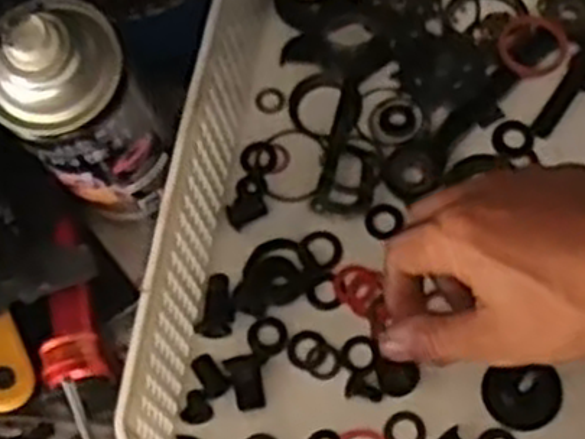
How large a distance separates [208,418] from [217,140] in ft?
0.479

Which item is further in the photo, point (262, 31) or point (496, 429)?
point (262, 31)

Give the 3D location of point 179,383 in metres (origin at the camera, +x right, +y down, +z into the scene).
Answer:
(-0.055, 0.080, 0.521)

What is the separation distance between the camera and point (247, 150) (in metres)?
0.578

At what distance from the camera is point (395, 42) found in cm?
59.2

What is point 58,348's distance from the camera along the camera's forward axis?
0.532 m

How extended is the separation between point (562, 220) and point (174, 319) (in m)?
0.206

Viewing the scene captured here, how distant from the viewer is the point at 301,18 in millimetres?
611

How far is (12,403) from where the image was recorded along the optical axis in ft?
1.745

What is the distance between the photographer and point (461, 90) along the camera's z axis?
0.573 meters

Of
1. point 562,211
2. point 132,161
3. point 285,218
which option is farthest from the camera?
point 285,218

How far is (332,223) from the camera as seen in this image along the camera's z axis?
555mm

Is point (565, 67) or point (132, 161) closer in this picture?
point (132, 161)

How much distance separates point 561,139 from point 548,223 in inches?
6.52

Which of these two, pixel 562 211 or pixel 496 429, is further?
pixel 496 429

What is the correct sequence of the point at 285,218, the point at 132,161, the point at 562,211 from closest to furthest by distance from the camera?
the point at 562,211, the point at 132,161, the point at 285,218

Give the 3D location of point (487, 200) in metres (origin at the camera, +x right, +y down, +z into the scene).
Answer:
(0.081, -0.008, 0.431)

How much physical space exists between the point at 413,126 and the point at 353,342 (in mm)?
128

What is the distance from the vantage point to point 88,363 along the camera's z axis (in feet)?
1.744

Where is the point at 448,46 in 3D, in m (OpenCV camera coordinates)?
(0.088, -0.097, 0.585)

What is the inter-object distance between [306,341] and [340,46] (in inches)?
6.44

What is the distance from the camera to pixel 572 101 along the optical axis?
576mm

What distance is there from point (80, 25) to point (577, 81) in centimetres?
28.0
